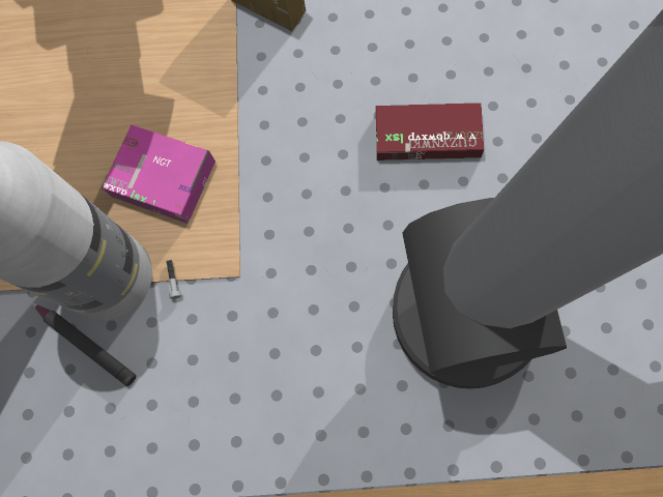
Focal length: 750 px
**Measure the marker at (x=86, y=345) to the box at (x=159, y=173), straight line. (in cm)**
Just about 17.7 cm.

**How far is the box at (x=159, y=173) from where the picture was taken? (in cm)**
Approximately 73.6 cm.

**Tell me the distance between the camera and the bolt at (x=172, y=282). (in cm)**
72.9 cm or so.

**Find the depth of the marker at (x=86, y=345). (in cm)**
71.6 cm.

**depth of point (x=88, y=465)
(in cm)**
Its depth is about 70.1 cm.

